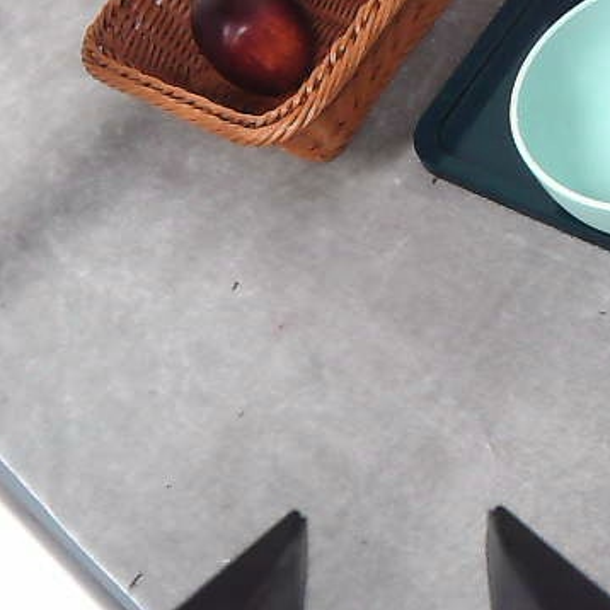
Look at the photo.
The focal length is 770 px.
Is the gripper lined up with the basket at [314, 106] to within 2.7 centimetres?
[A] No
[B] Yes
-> A
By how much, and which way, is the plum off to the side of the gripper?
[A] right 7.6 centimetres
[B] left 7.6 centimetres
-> B
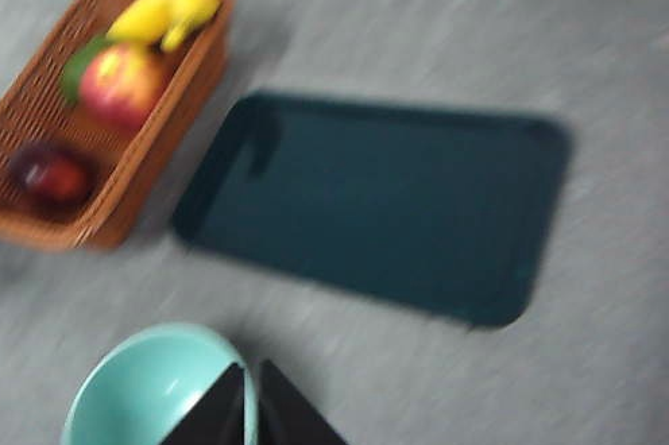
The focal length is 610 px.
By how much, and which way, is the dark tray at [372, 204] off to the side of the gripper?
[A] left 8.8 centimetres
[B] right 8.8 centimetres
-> B
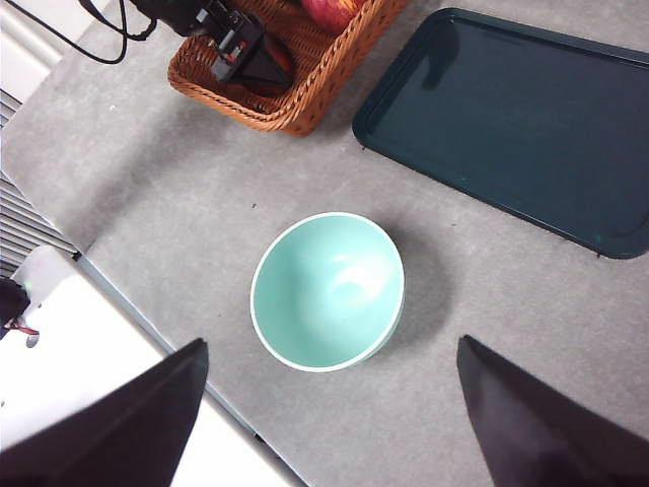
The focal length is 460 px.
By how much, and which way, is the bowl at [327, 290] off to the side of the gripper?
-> Left 0.5 centimetres
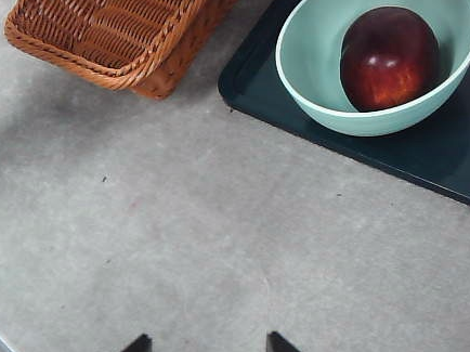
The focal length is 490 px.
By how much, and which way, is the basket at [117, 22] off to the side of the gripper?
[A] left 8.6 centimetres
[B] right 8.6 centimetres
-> A
